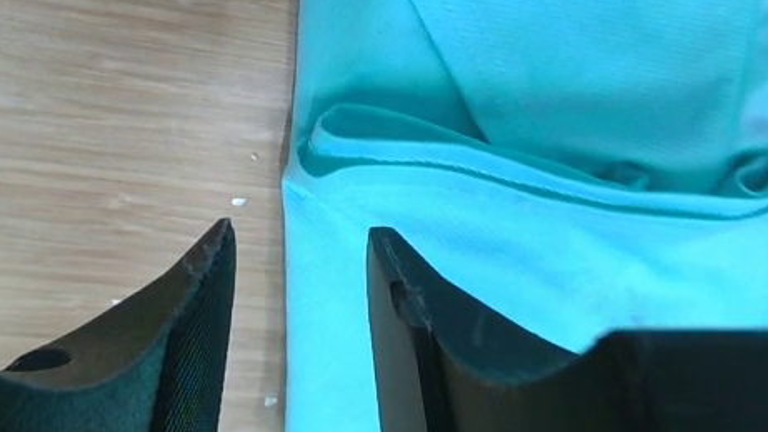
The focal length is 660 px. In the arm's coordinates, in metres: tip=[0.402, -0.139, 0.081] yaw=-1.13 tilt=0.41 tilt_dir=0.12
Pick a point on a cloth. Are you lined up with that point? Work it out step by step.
Cloth: pixel (575, 52)
Where the gripper would land: (278, 117)
Error right in the image ≈ 0.089 m
Error up in the image ≈ 0.022 m
Image right, in the arm's axes = (cos(yaw), sin(yaw)) = (cos(-1.13), sin(-1.13)) = (0.427, -0.904)
Image up, in the arm's axes = (-sin(yaw), cos(yaw)) = (0.904, 0.427)
Move = error right · image right + error up · image up = 0.089 · (0.427, -0.904) + 0.022 · (0.904, 0.427) = (0.058, -0.071) m
Goal = tip + move = (0.402, -0.139) + (0.058, -0.071) = (0.460, -0.210) m
Length of the move = √(0.058² + (-0.071)²) = 0.092 m
Lined up (within 0.02 m)? 0.092 ≥ 0.02, so no
